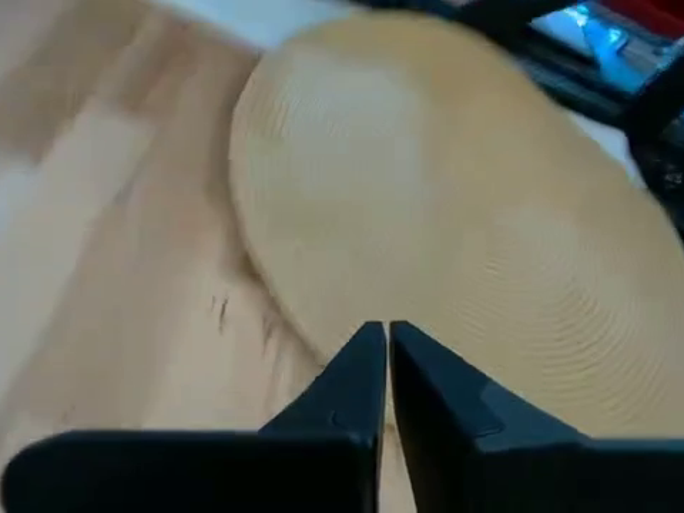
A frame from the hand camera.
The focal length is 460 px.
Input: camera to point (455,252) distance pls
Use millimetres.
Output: About 285 mm.
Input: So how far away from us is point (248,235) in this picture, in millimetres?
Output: About 222 mm.
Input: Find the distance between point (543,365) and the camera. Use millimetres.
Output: Looks like 269 mm.
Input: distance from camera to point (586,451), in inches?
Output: Close to 1.4 in.
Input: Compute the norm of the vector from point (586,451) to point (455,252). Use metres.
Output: Estimated: 0.255 m.
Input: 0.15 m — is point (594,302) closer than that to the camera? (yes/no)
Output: No.
